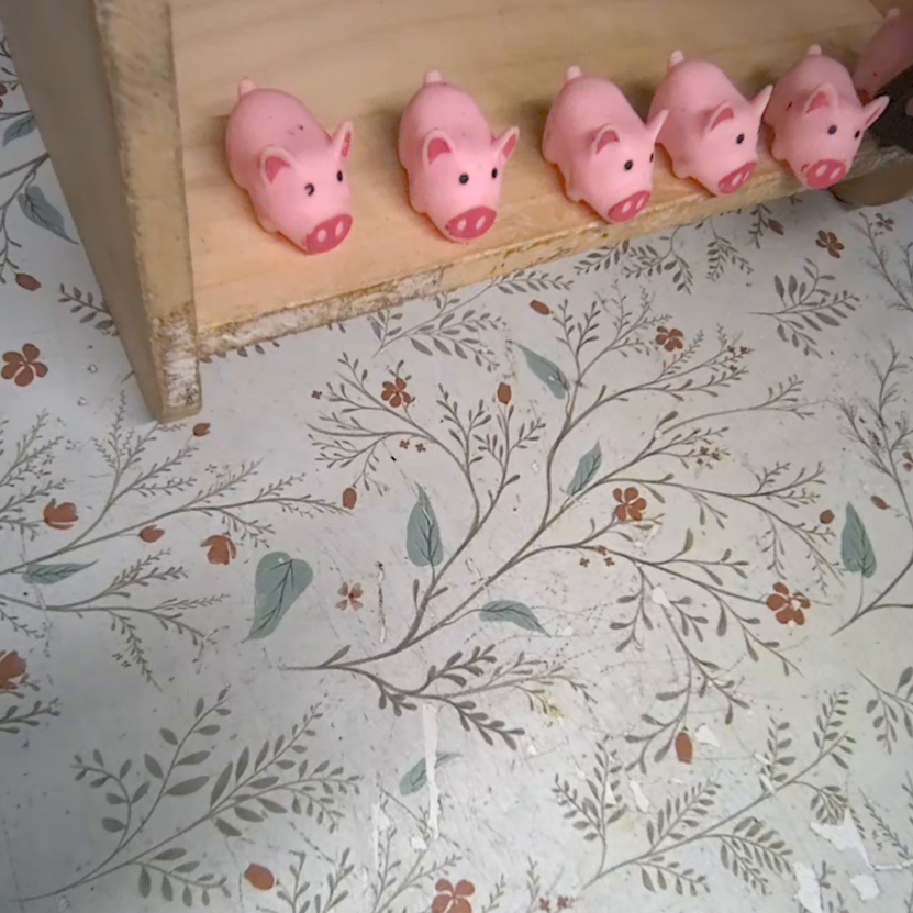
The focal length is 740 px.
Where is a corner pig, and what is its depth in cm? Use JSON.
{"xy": [451, 155], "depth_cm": 23.5}
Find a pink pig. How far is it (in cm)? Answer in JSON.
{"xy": [282, 155], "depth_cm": 21.6}
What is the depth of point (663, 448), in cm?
32.4
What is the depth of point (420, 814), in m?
0.248
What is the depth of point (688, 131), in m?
0.274
